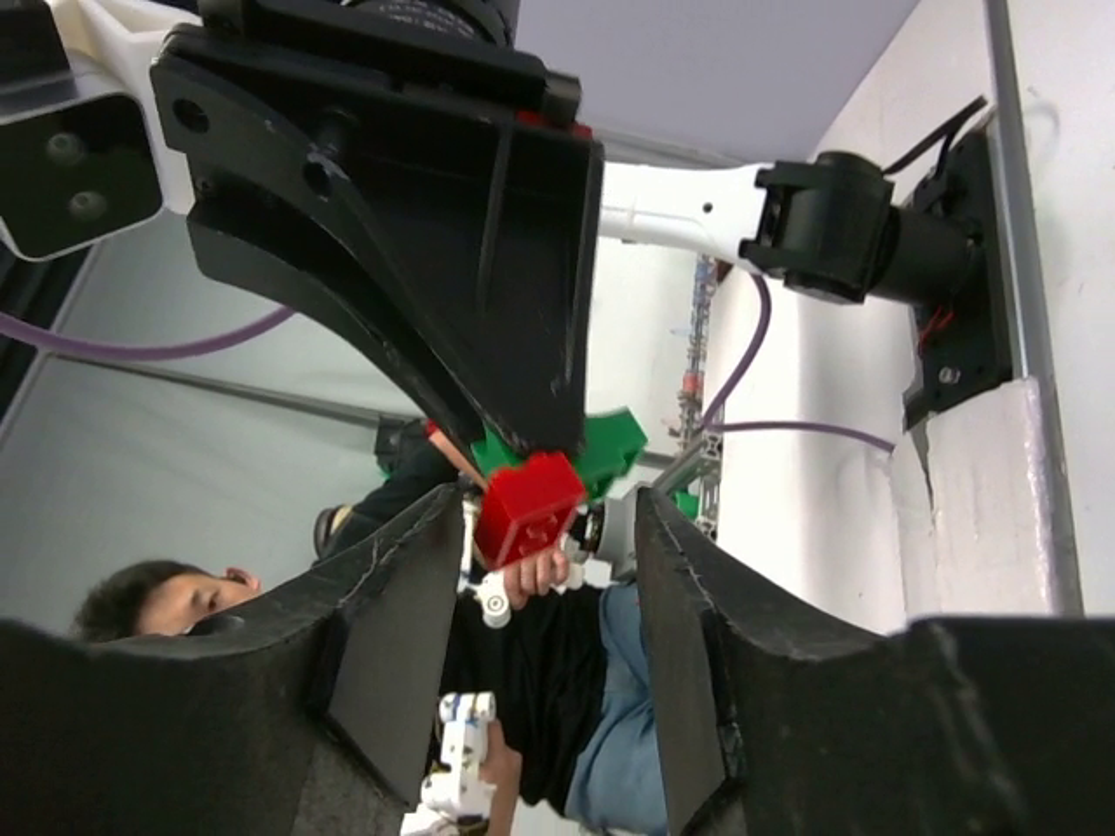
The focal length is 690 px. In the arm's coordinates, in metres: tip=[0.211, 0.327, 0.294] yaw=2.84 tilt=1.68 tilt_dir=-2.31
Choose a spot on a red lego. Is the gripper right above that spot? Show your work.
Red lego: pixel (527, 502)
Going straight down, the gripper lands: right of the picture
Error right in the picture: about 0.011 m, ignoring height (the point only appears left of the landing spot because of the viewpoint)
Error up in the picture: about -0.022 m
Picture right, in the arm's axes = (cos(yaw), sin(yaw)) = (cos(2.84), sin(2.84)) = (-0.955, 0.297)
Picture up, in the arm's axes = (-sin(yaw), cos(yaw)) = (-0.297, -0.955)
Move = error right * picture right + error up * picture up = 0.011 * (-0.955, 0.297) + (-0.022) * (-0.297, -0.955) = (-0.004, 0.024) m
Goal = tip + move = (0.211, 0.327) + (-0.004, 0.024) = (0.207, 0.351) m
Distance to move = sqrt((-0.004)^2 + 0.024^2) = 0.024 m
Lined up (within 0.02 m)? 0.024 >= 0.02, so no
